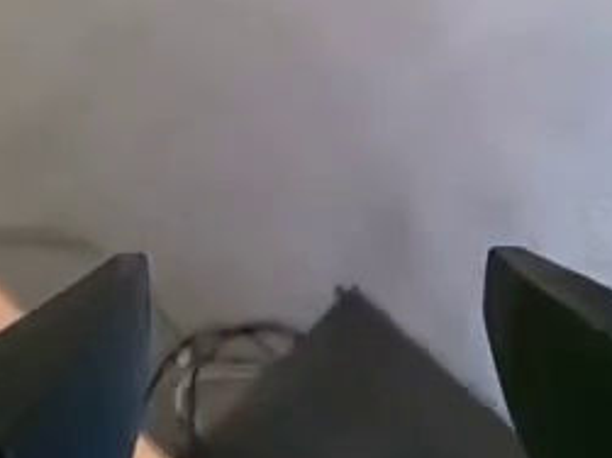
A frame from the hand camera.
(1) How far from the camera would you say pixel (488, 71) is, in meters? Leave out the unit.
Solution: 1.404
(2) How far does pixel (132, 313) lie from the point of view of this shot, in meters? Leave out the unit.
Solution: 0.093
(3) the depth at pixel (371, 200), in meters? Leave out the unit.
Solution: 1.322
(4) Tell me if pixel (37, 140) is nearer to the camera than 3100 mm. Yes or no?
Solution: Yes
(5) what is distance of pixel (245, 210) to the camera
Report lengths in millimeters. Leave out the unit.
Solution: 1326
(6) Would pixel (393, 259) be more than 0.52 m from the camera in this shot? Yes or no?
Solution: Yes
